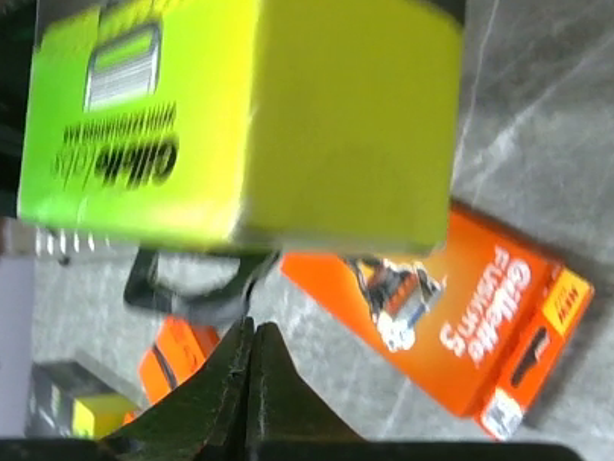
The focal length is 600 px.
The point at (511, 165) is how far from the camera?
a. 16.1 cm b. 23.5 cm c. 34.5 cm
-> c
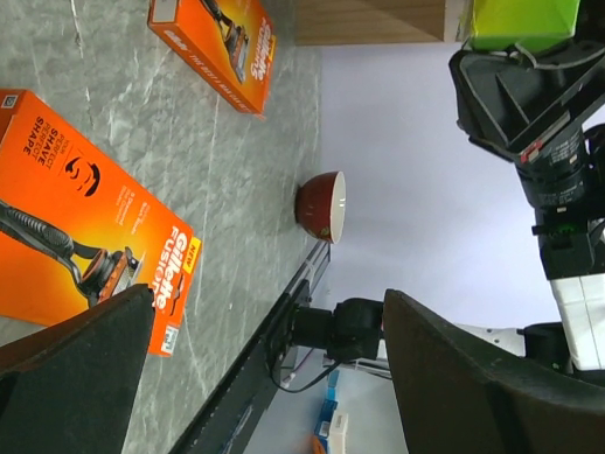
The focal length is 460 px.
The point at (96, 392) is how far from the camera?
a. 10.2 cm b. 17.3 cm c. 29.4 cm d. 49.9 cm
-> a
